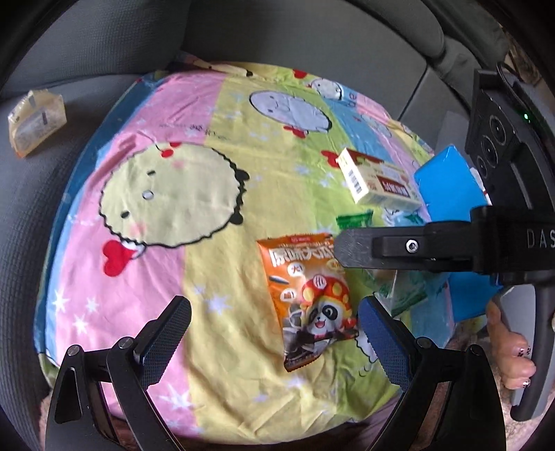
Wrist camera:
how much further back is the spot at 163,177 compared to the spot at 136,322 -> 0.067 metres
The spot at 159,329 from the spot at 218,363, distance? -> 0.079 metres
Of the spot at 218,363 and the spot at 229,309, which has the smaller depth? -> the spot at 218,363
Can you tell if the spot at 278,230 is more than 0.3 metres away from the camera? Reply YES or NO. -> NO
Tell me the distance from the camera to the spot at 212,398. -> 0.119 metres
